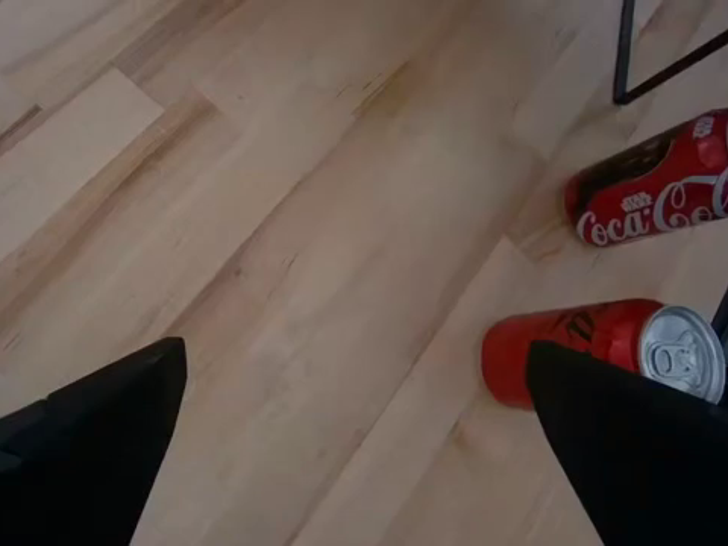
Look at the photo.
Checking alignment with the Coca-Cola can located at (x=695, y=176): does the arm go left or right? Answer: right
Give the along-axis distance from the fingertip plane to the Coca-Cola can located at (x=695, y=176). Round it. Answer: 19 cm
